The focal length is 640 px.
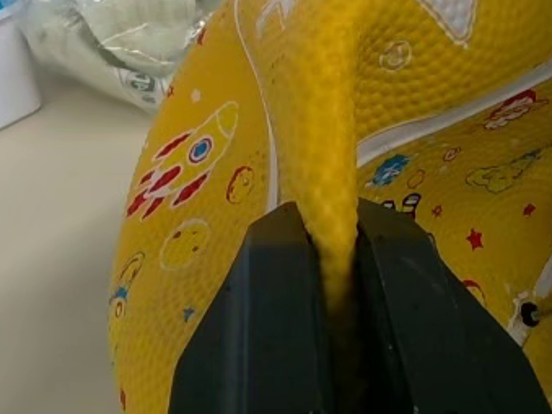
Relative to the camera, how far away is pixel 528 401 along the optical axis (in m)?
0.063

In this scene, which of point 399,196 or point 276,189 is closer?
point 276,189

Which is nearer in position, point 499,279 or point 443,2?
point 443,2

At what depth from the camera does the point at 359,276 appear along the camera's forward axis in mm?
78

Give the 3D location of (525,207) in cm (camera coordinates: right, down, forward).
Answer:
(6.8, 0.0, 17.7)

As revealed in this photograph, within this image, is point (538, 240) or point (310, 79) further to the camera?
point (538, 240)

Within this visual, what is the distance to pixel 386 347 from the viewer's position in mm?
66

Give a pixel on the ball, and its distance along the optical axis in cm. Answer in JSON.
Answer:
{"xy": [456, 88], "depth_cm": 12.5}

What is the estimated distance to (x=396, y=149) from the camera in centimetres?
12.9

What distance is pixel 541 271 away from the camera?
18.3 centimetres

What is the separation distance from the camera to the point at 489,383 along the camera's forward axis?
63 mm

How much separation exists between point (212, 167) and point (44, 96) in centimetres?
25.5

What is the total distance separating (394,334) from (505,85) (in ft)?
0.283

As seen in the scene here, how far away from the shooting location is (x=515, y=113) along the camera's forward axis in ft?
0.477

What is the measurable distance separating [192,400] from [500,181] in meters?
0.128

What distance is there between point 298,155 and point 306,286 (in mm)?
19

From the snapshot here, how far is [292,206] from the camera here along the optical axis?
0.084m

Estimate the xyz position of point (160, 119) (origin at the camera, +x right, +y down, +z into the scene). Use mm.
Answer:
(-30, -23, 166)
